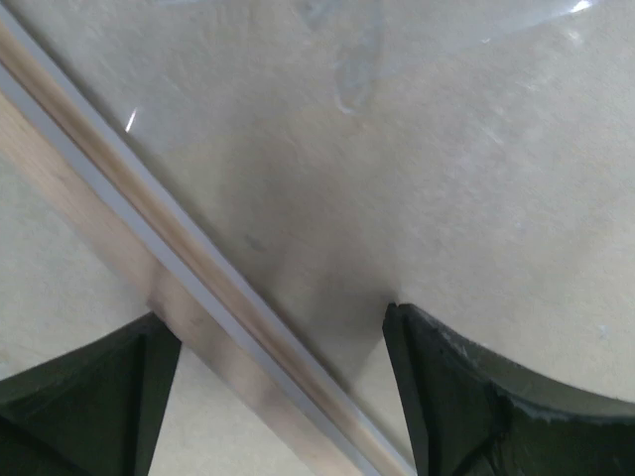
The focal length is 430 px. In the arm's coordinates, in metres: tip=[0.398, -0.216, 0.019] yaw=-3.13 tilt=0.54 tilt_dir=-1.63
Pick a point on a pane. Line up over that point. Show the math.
Pane: at (3, 295)
Spot straight below the gripper: (286, 310)
Error right in the image ≈ -0.096 m
Error up in the image ≈ 0.008 m
Image right, in the arm's axes = (cos(yaw), sin(yaw)) = (cos(-3.13), sin(-3.13)) = (-1.000, -0.012)
Image up, in the arm's axes = (-sin(yaw), cos(yaw)) = (0.012, -1.000)
Move = error right * image right + error up * image up = -0.096 * (-1.000, -0.012) + 0.008 * (0.012, -1.000) = (0.096, -0.007) m
Target = tip + move = (0.398, -0.216) + (0.096, -0.007) = (0.494, -0.223) m
Distance to move = sqrt(0.096^2 + (-0.007)^2) = 0.096 m
Already lined up (within 0.02 m)? 0.096 >= 0.02, so no
